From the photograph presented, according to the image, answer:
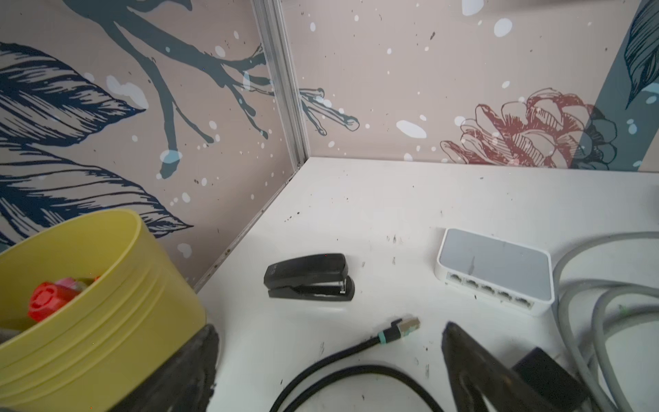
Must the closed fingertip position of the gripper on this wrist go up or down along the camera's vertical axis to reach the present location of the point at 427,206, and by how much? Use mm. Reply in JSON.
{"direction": "up", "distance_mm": 43}

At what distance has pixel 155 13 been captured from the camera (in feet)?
0.967

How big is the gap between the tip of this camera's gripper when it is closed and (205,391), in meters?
0.048

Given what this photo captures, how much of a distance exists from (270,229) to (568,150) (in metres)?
0.545

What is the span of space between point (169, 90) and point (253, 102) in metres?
0.168

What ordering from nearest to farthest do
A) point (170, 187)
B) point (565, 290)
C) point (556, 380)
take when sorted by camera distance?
point (556, 380) → point (565, 290) → point (170, 187)

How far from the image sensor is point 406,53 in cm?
42.7

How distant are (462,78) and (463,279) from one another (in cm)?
34.6

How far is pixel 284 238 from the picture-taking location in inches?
14.51

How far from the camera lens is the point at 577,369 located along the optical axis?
0.191 m

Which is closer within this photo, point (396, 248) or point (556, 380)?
point (556, 380)

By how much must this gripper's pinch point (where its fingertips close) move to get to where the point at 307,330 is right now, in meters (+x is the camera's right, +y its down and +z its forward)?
(-0.021, 0.080, 0.157)

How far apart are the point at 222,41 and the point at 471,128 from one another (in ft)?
1.571

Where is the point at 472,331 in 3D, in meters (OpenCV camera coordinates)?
(0.141, 0.119, 0.225)

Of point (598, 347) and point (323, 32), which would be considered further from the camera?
point (323, 32)

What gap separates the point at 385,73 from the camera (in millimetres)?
458

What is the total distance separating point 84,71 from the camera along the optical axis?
241 millimetres

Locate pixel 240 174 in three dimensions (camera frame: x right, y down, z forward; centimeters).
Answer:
(-17.1, -4.9, 45.1)

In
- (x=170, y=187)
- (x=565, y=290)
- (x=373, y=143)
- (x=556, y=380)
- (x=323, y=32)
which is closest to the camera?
(x=556, y=380)

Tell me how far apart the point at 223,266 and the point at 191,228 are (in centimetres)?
8.4

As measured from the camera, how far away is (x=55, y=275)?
189 millimetres

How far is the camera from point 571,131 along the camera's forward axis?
15.76 inches

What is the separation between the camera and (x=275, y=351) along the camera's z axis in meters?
0.239

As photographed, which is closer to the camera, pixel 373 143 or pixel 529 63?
pixel 529 63

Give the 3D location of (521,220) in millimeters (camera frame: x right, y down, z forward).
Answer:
(270, 25, 323)

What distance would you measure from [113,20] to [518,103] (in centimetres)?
59.7

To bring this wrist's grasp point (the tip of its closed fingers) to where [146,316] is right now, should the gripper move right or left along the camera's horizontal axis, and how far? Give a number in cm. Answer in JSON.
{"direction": "left", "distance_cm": 12.7}
